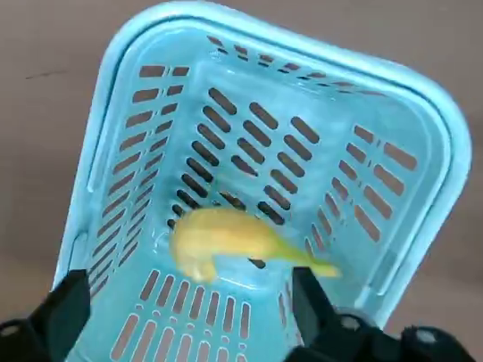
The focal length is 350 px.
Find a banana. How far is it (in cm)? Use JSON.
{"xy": [234, 237], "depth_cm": 28.3}
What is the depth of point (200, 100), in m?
0.33
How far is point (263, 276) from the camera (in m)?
0.37
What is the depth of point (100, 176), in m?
0.21
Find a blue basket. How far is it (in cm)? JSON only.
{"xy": [149, 32], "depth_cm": 18.1}
